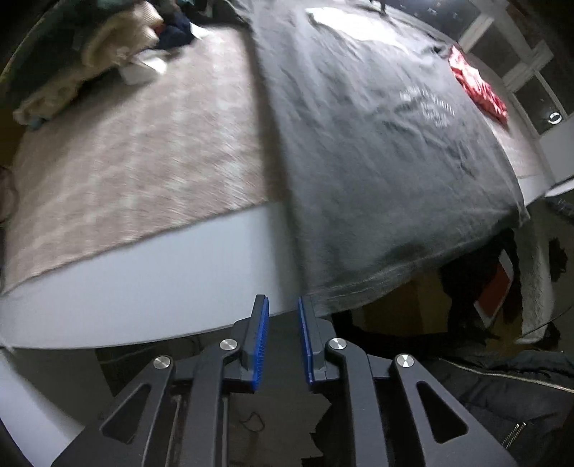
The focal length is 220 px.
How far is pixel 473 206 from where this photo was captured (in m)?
0.199
